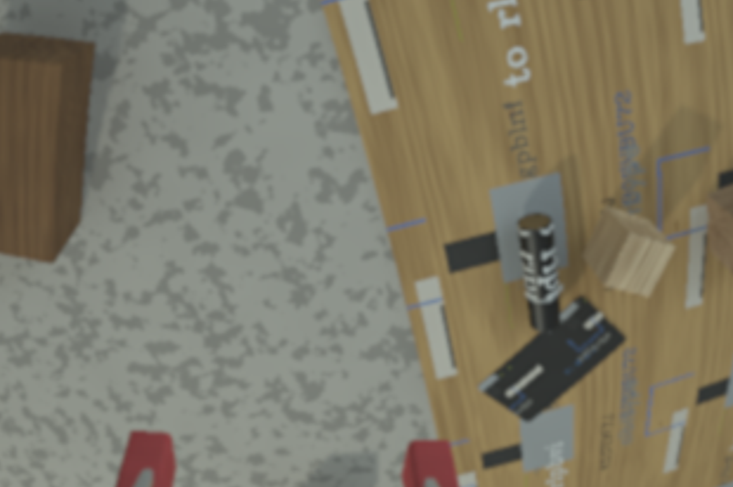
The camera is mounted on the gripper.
What's the forward offset of the card at [554, 360] from the fingertips along the tool axis?
7.1 inches

Could you work out how far sideways the hand needs to shift to line up with the cube at [627, 251]?
6.5 inches right

With respect to the gripper, is the card at [554, 360] located on the left or on the right?
Right

